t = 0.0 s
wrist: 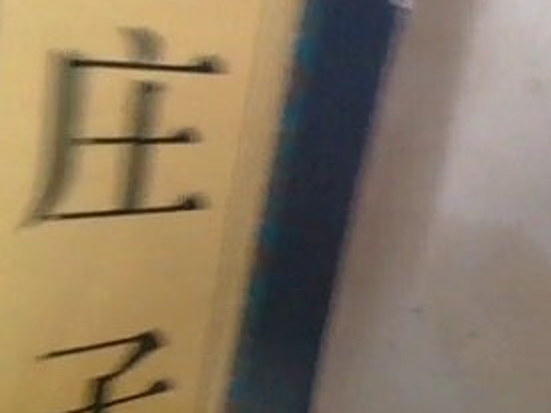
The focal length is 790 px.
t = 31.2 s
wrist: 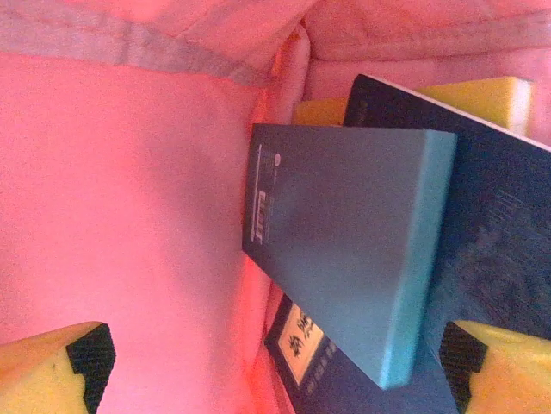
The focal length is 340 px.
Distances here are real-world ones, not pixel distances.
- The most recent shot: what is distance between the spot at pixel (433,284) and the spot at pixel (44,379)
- The 3D distance between the spot at pixel (433,284) and the spot at pixel (44,379) comes to 117 millimetres.
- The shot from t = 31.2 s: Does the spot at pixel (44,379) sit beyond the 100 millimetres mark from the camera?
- no
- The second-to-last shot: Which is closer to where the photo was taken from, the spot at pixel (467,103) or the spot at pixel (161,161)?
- Weighing the spot at pixel (467,103) against the spot at pixel (161,161) for camera distance, the nearer is the spot at pixel (161,161).
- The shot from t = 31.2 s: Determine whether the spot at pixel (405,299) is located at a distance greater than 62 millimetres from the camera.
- yes
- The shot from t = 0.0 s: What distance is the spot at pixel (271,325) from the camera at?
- The depth of the spot at pixel (271,325) is 92 millimetres.
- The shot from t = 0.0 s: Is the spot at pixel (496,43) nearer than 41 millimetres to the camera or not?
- no
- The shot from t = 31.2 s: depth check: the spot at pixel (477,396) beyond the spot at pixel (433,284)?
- no
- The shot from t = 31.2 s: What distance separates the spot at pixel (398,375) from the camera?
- In camera coordinates, the spot at pixel (398,375) has a depth of 126 millimetres.
